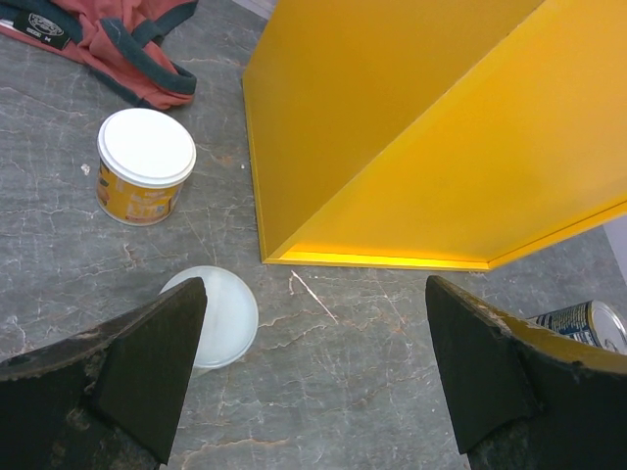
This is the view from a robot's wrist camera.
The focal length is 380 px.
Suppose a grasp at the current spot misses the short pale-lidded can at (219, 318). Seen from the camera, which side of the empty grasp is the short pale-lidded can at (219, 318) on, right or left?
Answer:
left
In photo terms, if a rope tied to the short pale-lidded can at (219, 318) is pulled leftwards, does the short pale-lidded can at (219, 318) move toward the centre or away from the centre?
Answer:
away from the centre
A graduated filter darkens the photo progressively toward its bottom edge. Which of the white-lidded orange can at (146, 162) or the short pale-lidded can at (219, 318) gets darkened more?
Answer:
the short pale-lidded can
